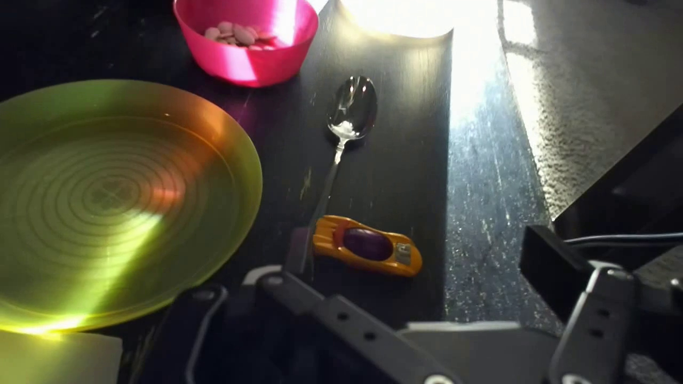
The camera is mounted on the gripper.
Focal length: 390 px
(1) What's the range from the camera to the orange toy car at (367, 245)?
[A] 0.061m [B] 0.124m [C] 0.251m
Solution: C
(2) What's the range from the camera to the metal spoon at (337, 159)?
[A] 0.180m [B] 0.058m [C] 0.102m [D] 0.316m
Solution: D
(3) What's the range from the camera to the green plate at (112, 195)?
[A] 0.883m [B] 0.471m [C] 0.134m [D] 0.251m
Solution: D
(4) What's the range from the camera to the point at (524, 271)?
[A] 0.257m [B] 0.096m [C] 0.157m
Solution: C
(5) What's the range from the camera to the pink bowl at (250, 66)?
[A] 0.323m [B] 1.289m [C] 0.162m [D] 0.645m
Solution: A
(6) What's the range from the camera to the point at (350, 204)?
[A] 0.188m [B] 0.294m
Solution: B
